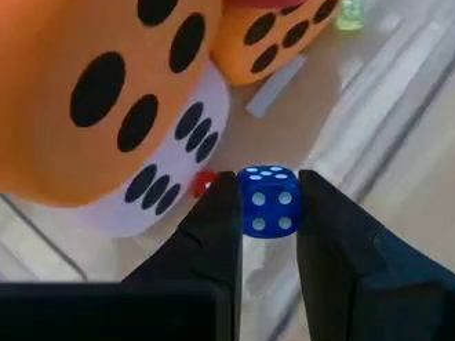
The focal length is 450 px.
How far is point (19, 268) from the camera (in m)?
0.226
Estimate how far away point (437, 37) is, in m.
0.234
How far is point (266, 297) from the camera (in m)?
0.205
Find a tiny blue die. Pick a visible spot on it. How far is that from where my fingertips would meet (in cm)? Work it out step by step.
Where the fingertips would meet: at (254, 192), depth: about 11.0 cm
Tiny blue die: at (268, 202), depth: about 9.7 cm
Ahead = object depth - fingertip depth = 9.7 - 11.0 = -1.3 cm
Right of the fingertips: about 0.2 cm
Down from the fingertips: about 0.0 cm
Total distance = sqrt(ahead^2 + right^2 + down^2) = sqrt((-1.3)^2 + 0.2^2 + 0.0^2) = 1.3 cm
